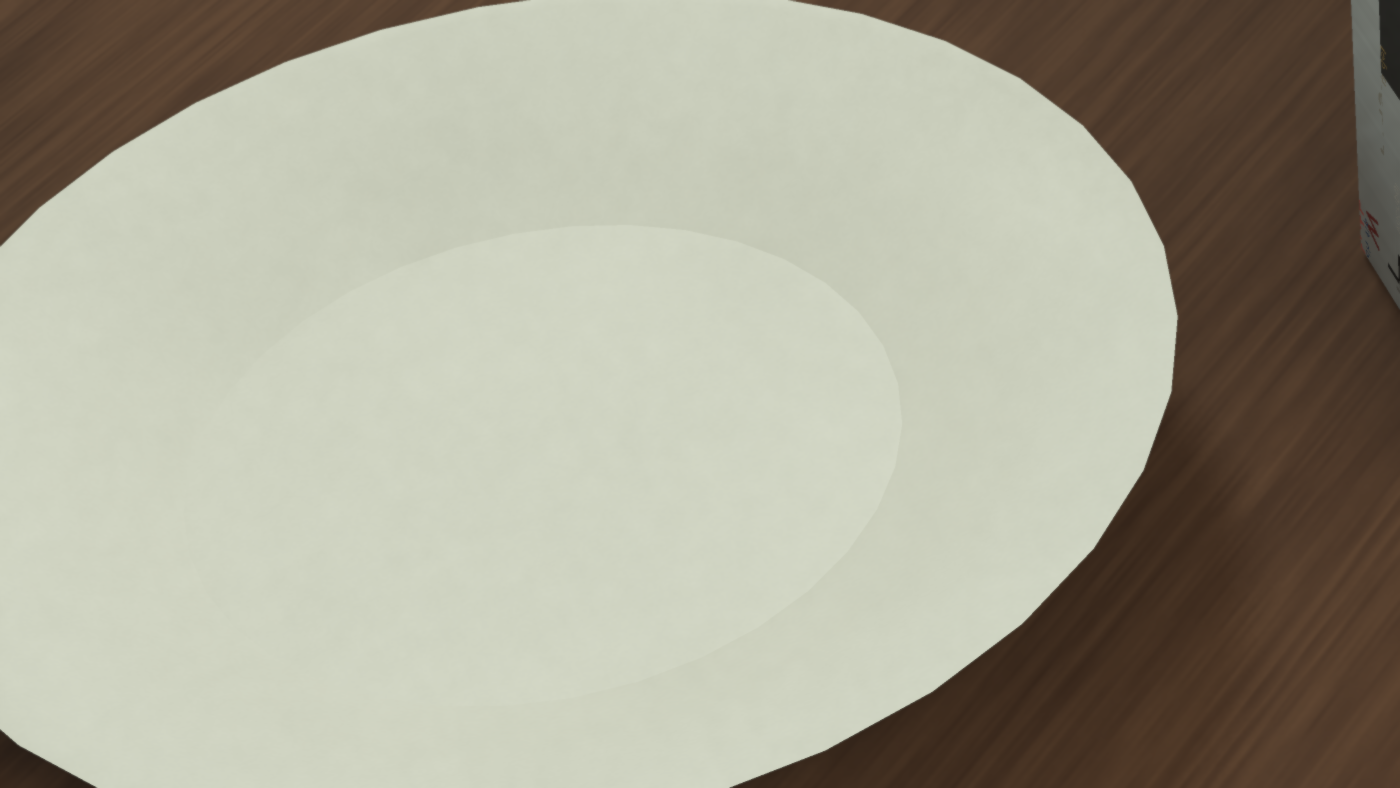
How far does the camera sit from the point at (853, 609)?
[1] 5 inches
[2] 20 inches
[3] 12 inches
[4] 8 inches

2

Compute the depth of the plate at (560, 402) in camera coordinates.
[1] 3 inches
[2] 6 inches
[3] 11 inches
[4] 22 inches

4

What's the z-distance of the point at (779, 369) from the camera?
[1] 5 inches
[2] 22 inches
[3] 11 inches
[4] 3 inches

2

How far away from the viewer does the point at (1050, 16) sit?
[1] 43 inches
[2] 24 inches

2

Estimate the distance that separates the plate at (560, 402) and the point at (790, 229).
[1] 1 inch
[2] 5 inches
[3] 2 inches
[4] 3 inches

3

